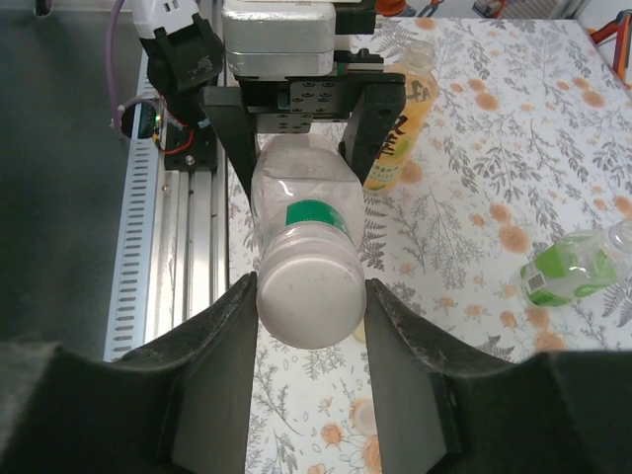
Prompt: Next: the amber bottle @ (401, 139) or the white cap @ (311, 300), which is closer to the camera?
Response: The white cap is the nearer one.

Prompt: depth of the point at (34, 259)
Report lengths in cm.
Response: 45.3 cm.

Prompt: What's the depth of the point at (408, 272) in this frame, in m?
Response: The depth is 0.488 m.

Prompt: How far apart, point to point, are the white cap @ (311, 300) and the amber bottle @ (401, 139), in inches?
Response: Looks like 13.4 in.

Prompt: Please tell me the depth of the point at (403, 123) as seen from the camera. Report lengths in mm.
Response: I'd estimate 411 mm.

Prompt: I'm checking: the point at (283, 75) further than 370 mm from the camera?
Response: no

